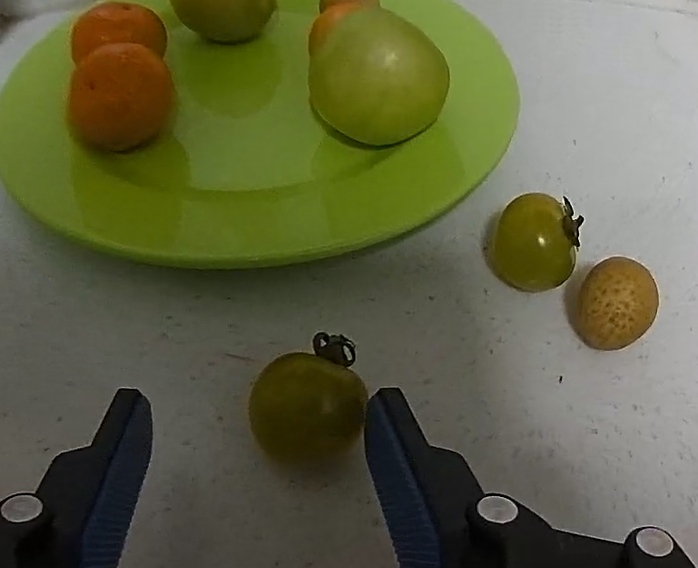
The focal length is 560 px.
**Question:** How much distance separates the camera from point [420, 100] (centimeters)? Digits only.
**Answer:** 18.2

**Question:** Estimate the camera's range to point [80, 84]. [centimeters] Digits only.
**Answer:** 17.8

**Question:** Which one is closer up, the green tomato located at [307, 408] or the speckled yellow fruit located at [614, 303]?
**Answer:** green tomato

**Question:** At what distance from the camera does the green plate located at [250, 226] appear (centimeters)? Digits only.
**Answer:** 16.8

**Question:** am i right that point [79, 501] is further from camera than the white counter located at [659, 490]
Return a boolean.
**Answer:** False

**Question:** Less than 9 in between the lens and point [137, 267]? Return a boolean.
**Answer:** True

